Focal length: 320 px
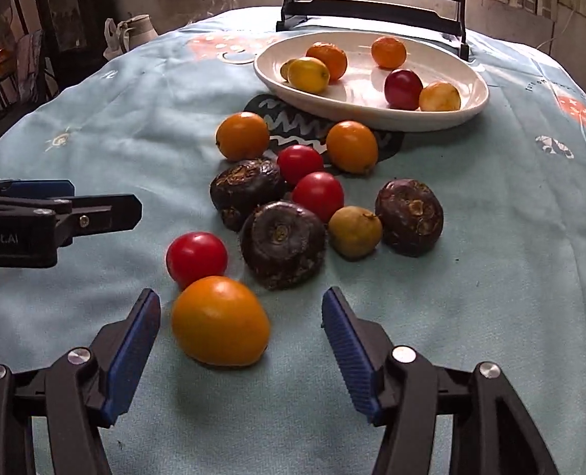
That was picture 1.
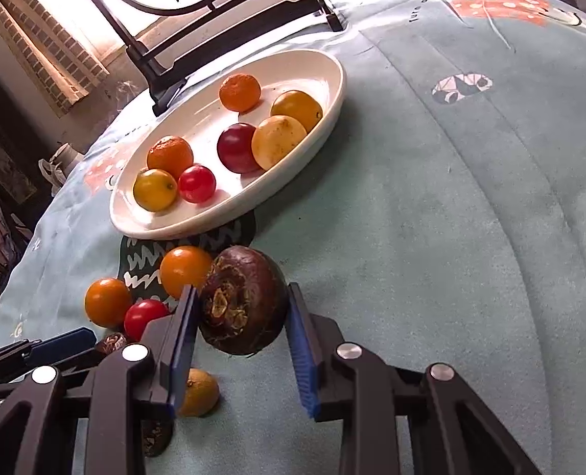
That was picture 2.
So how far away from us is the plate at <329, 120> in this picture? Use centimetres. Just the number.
19.1
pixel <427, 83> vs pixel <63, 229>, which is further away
pixel <63, 229>
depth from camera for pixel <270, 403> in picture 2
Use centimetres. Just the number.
13.1
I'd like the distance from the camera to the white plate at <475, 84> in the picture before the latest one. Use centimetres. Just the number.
27.2
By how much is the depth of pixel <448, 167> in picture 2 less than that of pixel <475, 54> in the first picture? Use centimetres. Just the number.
26.7
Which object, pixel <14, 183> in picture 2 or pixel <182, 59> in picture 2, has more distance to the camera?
pixel <14, 183> in picture 2
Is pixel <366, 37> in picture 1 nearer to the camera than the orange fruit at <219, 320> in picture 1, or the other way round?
orange fruit at <219, 320> in picture 1
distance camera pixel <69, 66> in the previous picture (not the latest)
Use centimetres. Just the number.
125.9
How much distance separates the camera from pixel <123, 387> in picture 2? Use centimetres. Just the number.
5.8
